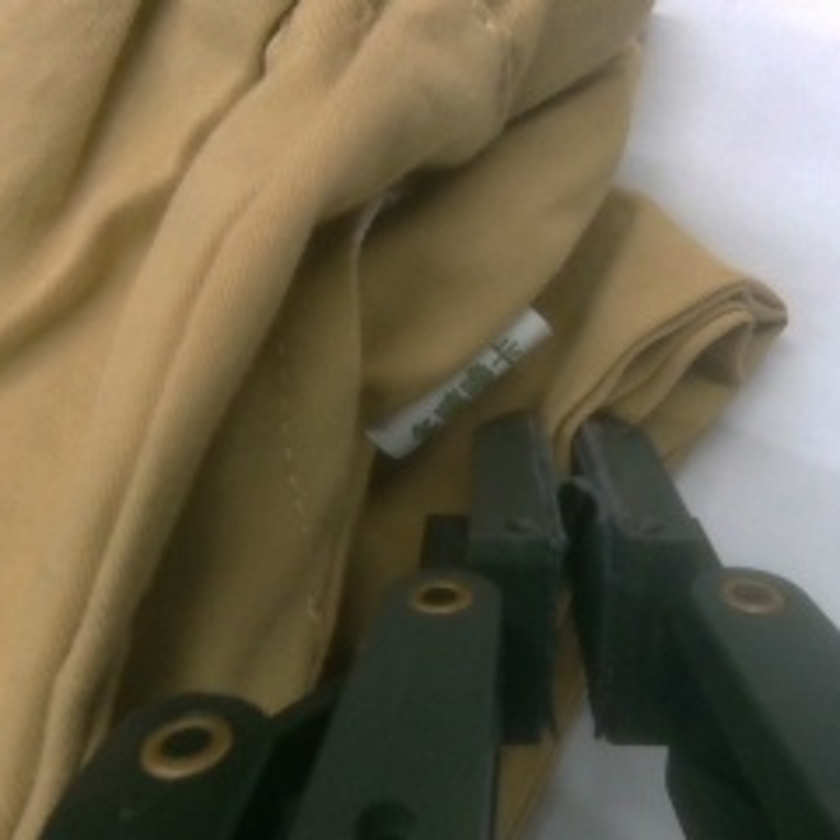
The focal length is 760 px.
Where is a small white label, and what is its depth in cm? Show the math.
Position in the image: (456, 407)
Edge pixels: (382, 447), (547, 322)
Span in the image = √((547 - 382)² + (447 - 322)²) = 207 px
Actual span ≈ 2.7 cm
Depth = focal length × actual span / span in the image = 760 × 2.7 / 207 = 9.9 cm
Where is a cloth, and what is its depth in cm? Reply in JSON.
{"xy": [61, 404], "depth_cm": 9.7}
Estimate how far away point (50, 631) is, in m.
0.077
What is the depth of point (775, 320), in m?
0.112
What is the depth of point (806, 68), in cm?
13.9
